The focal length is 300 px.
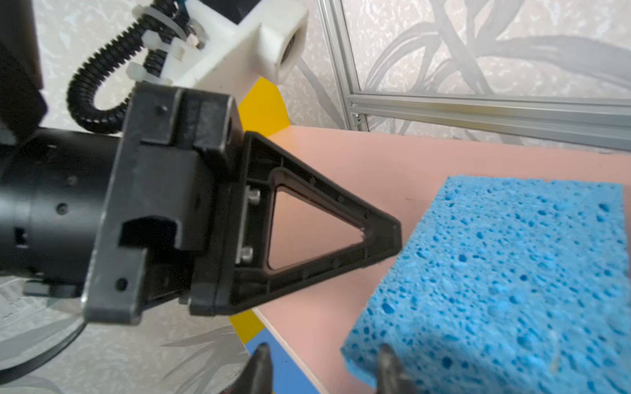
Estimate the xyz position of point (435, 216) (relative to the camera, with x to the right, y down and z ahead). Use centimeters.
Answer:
(6.0, 0.9, 15.1)

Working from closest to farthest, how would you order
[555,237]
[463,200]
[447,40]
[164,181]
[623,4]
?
[164,181], [555,237], [463,200], [623,4], [447,40]

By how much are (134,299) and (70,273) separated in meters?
0.049

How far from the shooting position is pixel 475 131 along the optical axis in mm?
398

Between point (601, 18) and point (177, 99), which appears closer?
point (177, 99)

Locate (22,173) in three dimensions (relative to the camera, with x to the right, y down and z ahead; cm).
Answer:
(-10.3, -0.8, 10.7)

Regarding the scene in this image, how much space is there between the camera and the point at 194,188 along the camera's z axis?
0.311 ft

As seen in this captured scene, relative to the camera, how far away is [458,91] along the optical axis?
1.313 feet

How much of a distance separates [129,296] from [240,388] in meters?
0.038

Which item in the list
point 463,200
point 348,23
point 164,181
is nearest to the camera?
point 164,181

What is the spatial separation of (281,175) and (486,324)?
0.095 metres

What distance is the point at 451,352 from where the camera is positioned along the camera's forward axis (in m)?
0.093

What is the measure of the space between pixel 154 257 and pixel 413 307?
8.9 cm

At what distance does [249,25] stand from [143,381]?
2.240ft

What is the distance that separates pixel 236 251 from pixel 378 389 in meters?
0.064

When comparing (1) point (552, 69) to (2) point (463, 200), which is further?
(1) point (552, 69)

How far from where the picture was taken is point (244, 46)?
0.142 m

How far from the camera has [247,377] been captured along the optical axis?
0.079 metres

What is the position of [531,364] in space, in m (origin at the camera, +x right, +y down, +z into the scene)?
(0.060, 0.043, 0.084)

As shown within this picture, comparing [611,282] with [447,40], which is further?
[447,40]

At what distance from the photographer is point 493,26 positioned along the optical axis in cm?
32.2

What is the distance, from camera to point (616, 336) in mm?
83

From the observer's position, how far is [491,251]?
4.73 inches
